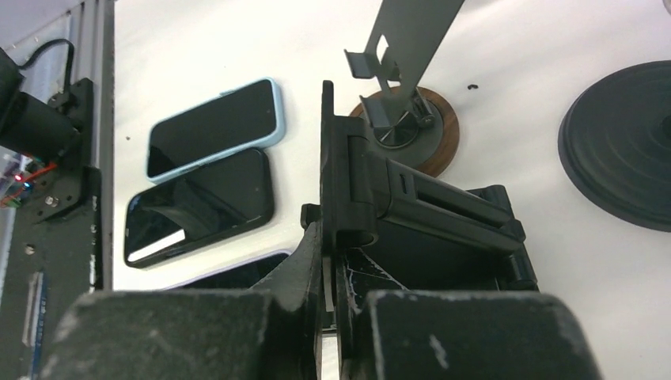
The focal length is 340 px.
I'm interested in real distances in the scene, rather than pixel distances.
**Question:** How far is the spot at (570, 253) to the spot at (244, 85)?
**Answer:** ~30.5cm

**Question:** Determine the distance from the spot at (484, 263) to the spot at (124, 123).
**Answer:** ~41.0cm

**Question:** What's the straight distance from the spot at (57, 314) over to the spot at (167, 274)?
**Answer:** ~12.4cm

